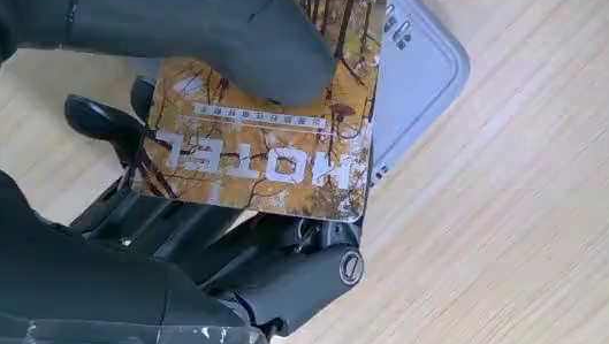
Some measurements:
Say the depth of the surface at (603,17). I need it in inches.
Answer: 8.5 in
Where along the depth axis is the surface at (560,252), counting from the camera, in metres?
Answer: 0.234 m
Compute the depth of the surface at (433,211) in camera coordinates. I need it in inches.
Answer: 8.4 in
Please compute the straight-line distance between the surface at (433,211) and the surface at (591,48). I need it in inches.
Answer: 4.1 in
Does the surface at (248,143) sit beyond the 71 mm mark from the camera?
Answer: yes
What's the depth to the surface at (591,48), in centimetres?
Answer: 21.8 cm
